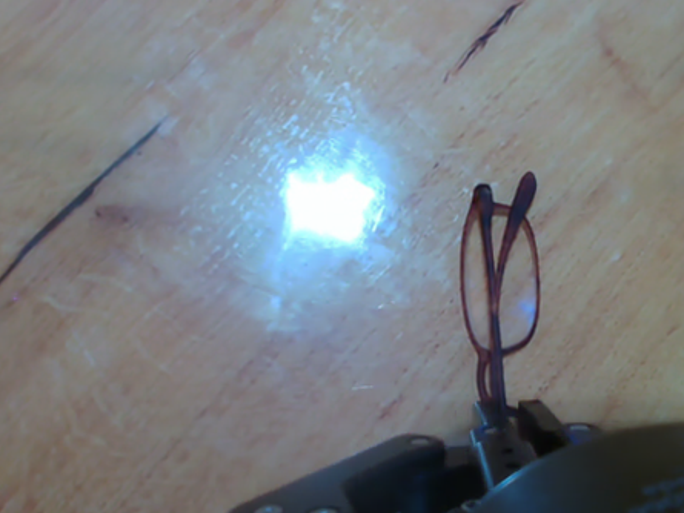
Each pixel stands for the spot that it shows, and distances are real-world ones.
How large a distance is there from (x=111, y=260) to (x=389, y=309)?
0.10 metres

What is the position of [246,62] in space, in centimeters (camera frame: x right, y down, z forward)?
(-3.4, -6.9, 25.1)

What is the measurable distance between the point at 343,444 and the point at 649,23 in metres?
0.18

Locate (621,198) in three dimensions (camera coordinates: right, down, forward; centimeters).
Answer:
(9.8, -2.0, 23.8)

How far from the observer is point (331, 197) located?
245 mm

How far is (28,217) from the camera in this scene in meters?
0.25

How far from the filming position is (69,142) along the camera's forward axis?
252mm

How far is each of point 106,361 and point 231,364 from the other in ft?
0.14

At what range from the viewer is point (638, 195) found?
0.780ft

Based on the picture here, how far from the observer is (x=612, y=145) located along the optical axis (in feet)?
0.79

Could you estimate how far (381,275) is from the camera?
9.49 inches

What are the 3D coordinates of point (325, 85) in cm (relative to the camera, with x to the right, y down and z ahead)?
(-0.6, -6.1, 24.8)

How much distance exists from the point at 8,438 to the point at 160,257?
0.08 meters

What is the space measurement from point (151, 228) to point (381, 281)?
8.2 cm

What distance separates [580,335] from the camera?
23.5 cm

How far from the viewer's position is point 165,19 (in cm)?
25.4

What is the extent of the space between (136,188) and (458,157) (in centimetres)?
11.4

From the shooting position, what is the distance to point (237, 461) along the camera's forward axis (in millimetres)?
238
